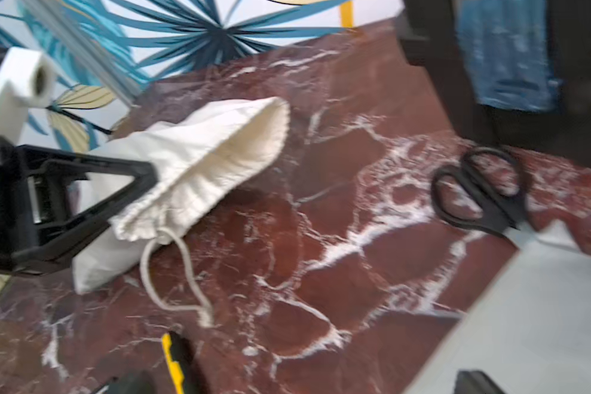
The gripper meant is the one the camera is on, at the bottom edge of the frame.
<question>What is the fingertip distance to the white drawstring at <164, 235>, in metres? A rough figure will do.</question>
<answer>Roughly 0.21 metres.</answer>
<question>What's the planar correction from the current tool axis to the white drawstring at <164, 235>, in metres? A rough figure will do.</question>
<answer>Left: 0.10 metres, down: 0.08 metres.</answer>
